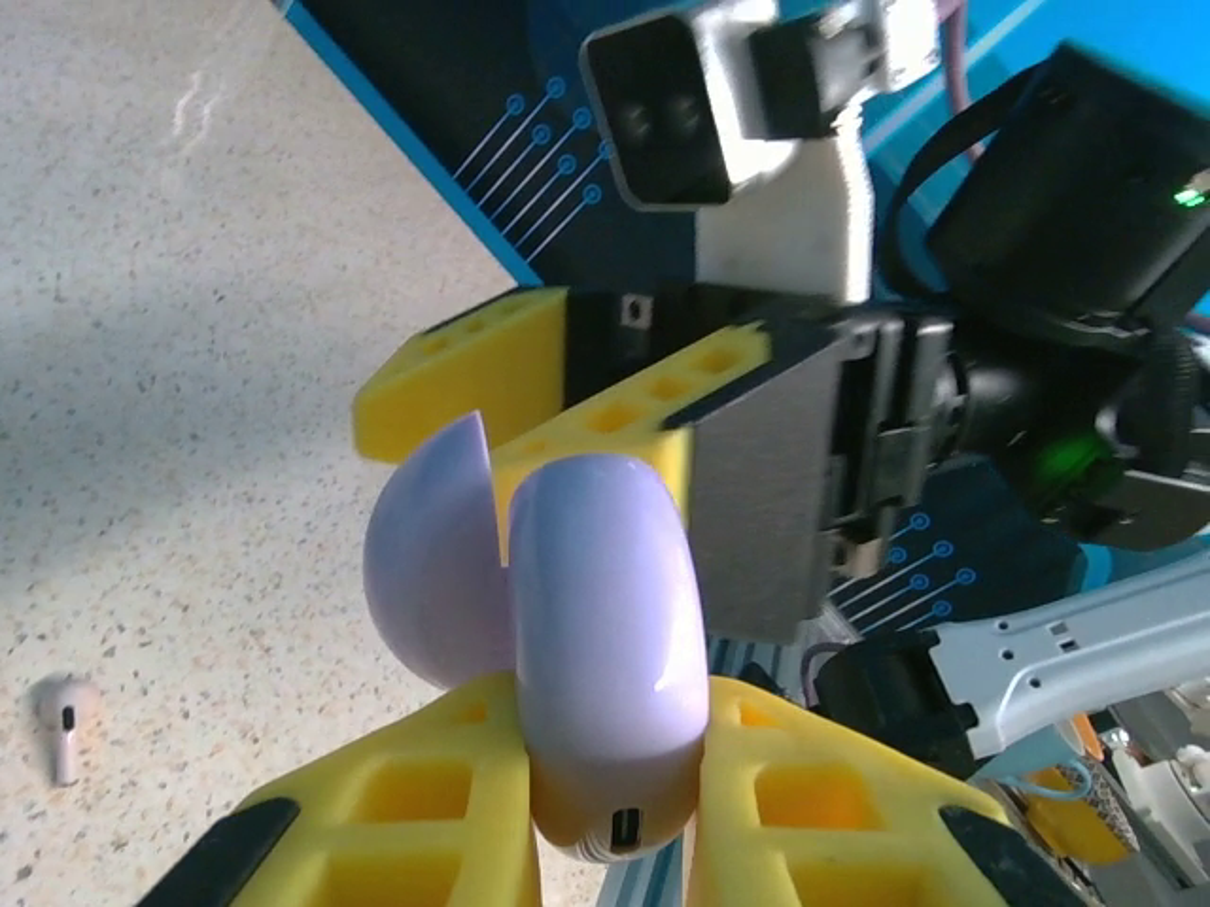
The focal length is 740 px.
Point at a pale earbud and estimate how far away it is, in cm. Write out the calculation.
Position in the image: (69, 703)
Edge pixels: (69, 679), (69, 785)
Apparent span = 785 - 679 = 106 px
Actual span ≈ 3.3 cm
Distance = focal length × actual span / apparent span = 740 × 3.3 / 106 = 23.0 cm
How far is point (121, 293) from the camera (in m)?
0.355
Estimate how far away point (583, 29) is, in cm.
64.8
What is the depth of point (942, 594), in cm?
72.7
